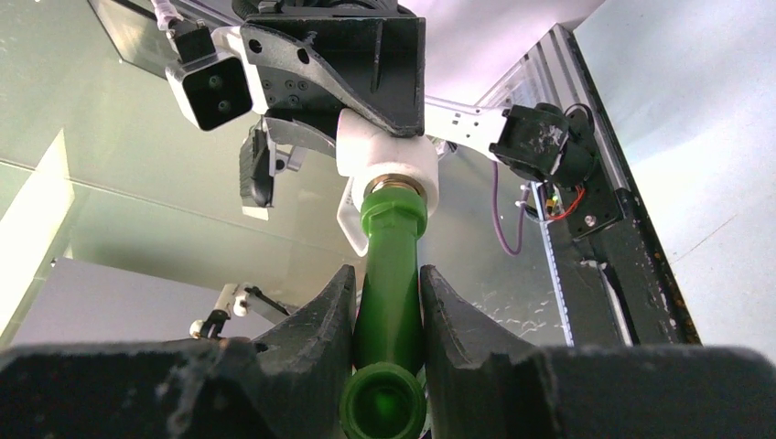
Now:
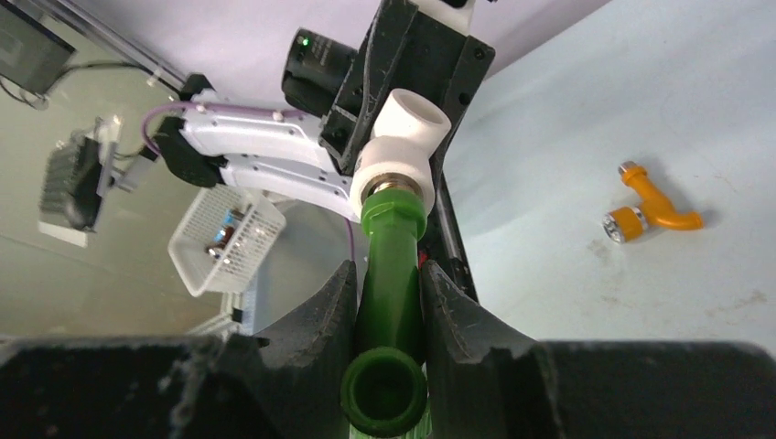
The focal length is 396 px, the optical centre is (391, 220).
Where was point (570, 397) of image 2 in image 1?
on the gripper
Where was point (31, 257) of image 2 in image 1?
[247, 237]
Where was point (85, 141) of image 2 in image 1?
[256, 132]
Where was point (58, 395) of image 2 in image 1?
on the gripper
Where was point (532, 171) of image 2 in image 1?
[726, 61]
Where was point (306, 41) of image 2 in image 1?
moved
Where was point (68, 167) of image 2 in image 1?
[249, 158]
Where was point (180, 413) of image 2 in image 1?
on the gripper
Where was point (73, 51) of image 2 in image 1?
hidden
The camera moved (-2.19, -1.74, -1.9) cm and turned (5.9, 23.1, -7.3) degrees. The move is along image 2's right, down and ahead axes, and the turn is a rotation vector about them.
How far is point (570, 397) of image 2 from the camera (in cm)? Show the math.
Same point in image 1: it moves with the camera, so can't triangulate
Depth by eye ≈ 3.1 cm
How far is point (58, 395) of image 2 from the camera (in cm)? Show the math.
Same point in image 1: it moves with the camera, so can't triangulate
Depth by eye ≈ 3.2 cm
